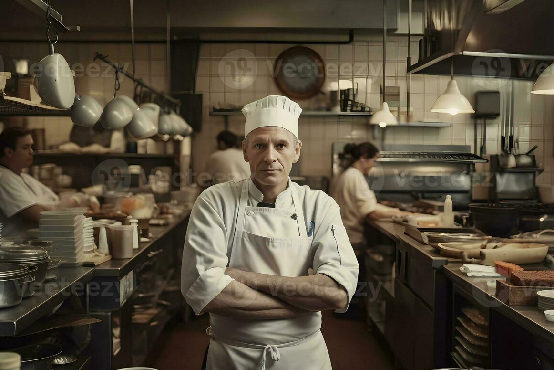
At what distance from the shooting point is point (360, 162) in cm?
696

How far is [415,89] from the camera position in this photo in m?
8.66

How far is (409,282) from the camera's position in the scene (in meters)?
4.56

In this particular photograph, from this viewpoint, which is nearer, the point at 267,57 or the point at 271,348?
the point at 271,348

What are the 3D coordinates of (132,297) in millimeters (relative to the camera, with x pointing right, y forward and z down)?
(-937, 3993, 726)

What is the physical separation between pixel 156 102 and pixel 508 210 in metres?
4.53

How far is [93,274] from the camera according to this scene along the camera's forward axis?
3351 mm

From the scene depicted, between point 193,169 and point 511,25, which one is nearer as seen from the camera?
point 511,25

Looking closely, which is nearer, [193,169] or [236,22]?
[236,22]

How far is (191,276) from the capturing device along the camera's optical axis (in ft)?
7.15

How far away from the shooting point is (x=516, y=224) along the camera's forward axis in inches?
158

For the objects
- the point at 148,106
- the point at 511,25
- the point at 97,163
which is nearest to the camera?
the point at 511,25

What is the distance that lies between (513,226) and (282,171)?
7.63 feet

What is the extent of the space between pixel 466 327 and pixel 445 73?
2520 millimetres

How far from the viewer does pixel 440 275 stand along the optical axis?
3.69 m

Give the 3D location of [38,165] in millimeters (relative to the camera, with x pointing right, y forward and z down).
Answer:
(-3060, 7915, -244)

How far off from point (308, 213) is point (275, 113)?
40 centimetres

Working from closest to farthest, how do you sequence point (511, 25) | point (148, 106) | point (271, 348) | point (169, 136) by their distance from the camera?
point (271, 348) < point (511, 25) < point (148, 106) < point (169, 136)

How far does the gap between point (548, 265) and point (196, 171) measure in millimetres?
5753

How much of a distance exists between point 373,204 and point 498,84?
3315 mm

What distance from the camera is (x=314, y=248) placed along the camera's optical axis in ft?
7.70

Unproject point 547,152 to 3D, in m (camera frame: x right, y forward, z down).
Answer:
(3.75, 8.63, -0.45)

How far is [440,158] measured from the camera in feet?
26.3
